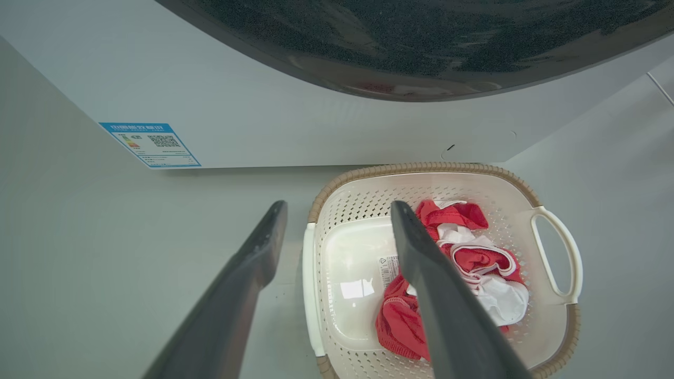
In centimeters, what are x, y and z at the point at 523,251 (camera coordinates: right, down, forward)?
(22.5, 6.2, 30.8)

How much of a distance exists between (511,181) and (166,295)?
44.7 centimetres

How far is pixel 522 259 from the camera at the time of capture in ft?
1.01

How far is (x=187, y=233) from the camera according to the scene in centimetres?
33.9

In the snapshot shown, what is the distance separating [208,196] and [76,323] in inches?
8.20

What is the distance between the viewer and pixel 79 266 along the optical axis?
29.5cm

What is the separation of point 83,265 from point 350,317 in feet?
1.08

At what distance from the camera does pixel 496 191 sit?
13.02 inches

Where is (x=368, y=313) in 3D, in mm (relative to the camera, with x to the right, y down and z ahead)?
(37, 138, 313)

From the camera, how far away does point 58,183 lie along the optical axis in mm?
309

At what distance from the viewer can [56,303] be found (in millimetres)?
279

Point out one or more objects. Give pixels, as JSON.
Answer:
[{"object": "basket", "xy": [420, 167]}]

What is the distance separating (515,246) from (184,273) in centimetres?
41.7

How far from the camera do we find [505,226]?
326 millimetres

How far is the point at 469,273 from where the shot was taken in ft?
1.00
